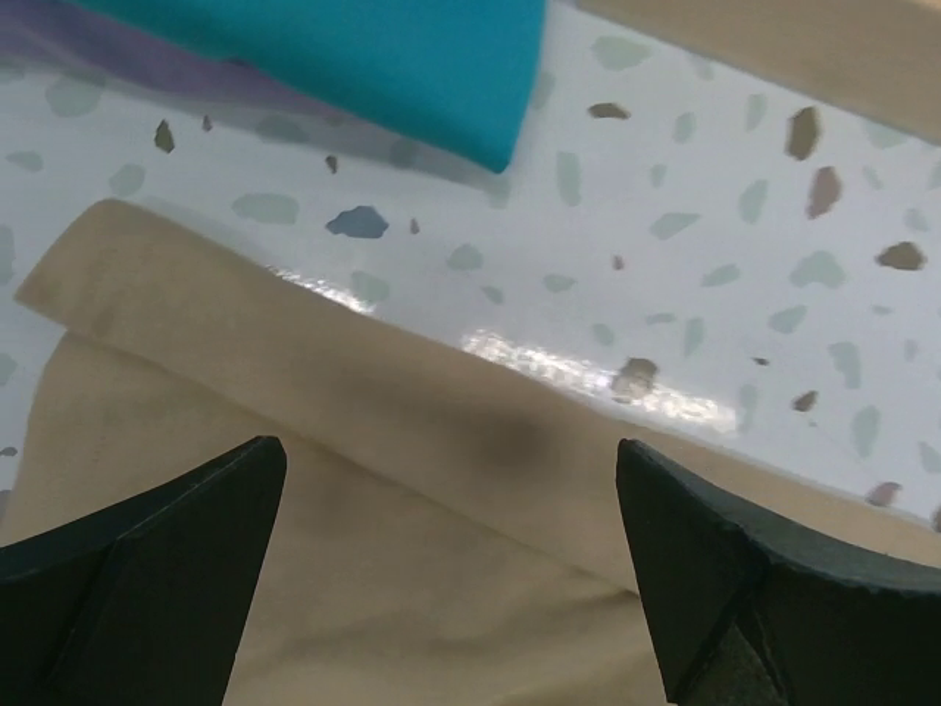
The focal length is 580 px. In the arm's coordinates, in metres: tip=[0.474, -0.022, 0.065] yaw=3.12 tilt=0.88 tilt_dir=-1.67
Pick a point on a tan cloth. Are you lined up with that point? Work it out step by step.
Tan cloth: at (449, 562)
Spot straight below the gripper: (441, 434)
Offset right in the picture ≈ 0.003 m
Offset up in the picture ≈ -0.044 m
Picture right, in the arm's axes = (cos(yaw), sin(yaw)) = (cos(3.12), sin(3.12)) = (-1.000, 0.022)
Picture up, in the arm's axes = (-sin(yaw), cos(yaw)) = (-0.022, -1.000)
Move = offset right × picture right + offset up × picture up = 0.003 × (-1.000, 0.022) + (-0.044) × (-0.022, -1.000) = (-0.002, 0.044) m
Goal = tip + move = (0.474, -0.022) + (-0.002, 0.044) = (0.472, 0.022) m
Distance to move = √((-0.002)² + 0.044²) = 0.044 m
Lined up (within 0.02 m)? 0.044 ≥ 0.02, so no
